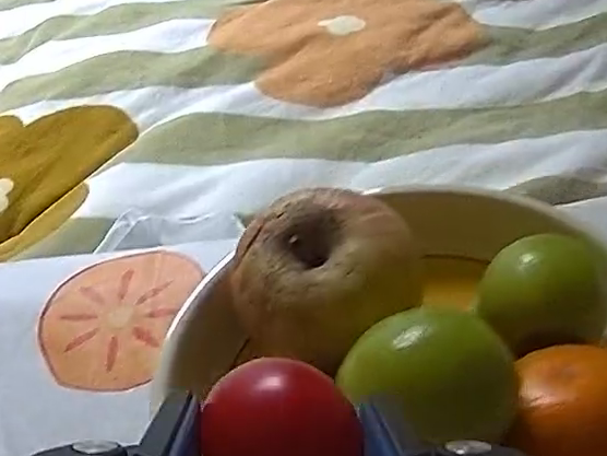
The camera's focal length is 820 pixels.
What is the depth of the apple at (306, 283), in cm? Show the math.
Actual size ≈ 7.2 cm
Endpoints: (246, 332), (395, 212)
Size in the image = sqrt((395 - 246)^2 + (332 - 212)^2) = 191 px
Depth = focal length * actual size / size in the image = 820 * 7.2 / 191 = 30.9 cm
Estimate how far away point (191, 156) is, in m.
0.751
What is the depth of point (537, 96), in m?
0.761
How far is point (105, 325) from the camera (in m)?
0.374
